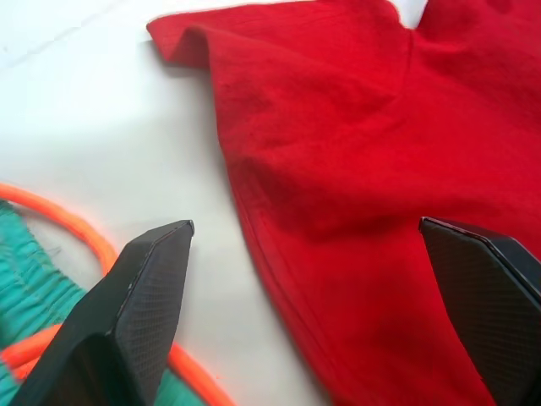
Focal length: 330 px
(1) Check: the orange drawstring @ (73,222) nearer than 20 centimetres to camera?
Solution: yes
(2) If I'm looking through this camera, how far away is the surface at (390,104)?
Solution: 13.4 centimetres
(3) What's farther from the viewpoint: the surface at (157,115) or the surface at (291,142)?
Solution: the surface at (157,115)
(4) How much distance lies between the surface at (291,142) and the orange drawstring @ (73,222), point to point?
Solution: 7.4 centimetres
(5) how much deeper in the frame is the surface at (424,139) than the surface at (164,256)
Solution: 5.3 centimetres
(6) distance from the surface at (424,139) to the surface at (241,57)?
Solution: 7.7 centimetres
